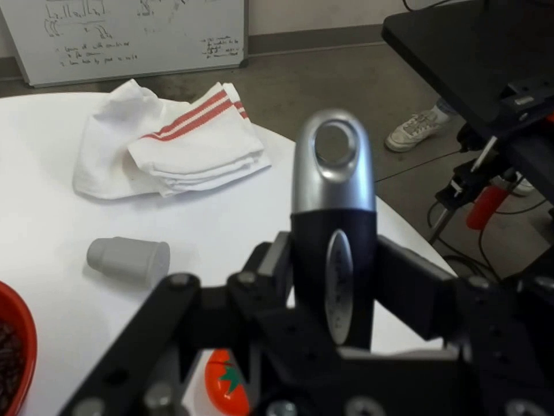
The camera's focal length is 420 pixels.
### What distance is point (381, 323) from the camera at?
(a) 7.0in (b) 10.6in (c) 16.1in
c

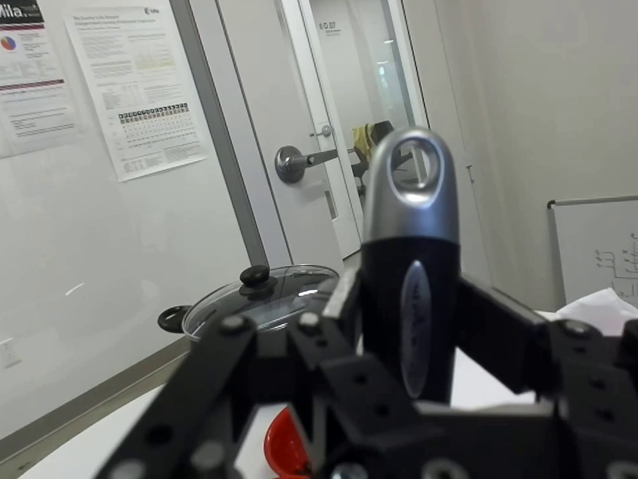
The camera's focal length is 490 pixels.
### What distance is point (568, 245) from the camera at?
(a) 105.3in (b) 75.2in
b

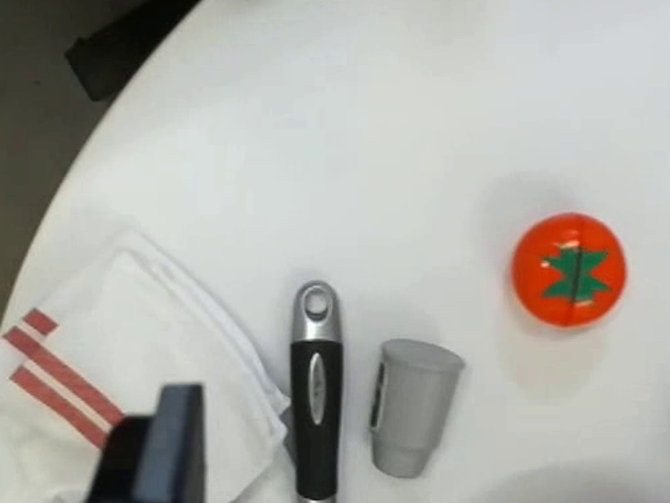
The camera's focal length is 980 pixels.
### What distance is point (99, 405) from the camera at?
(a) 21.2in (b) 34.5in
a

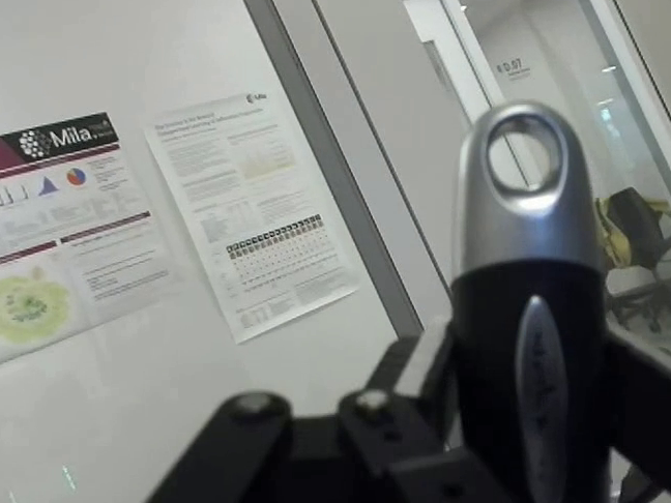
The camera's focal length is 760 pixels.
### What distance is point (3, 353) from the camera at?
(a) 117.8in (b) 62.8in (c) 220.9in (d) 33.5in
b

